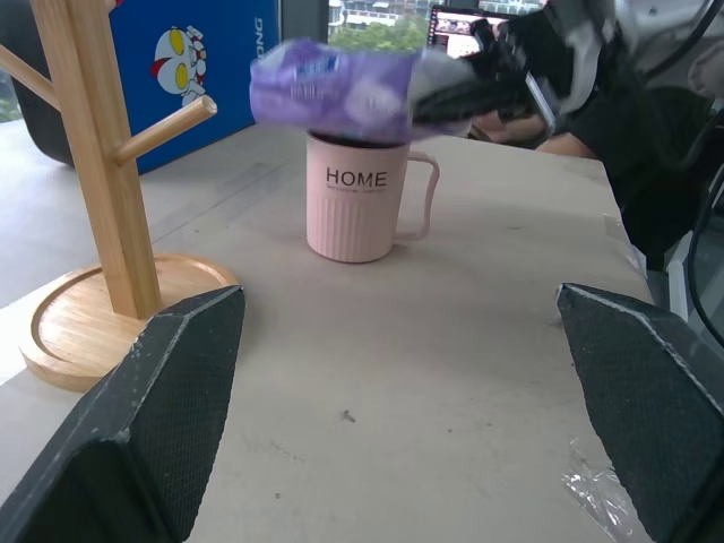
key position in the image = Not in frame.
depth of pixel (x=458, y=327) = 285 mm.
more distant of pixel (x=253, y=489) / pixel (x=399, y=353) = Pixel (x=399, y=353).
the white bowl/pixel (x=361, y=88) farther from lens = Not found.
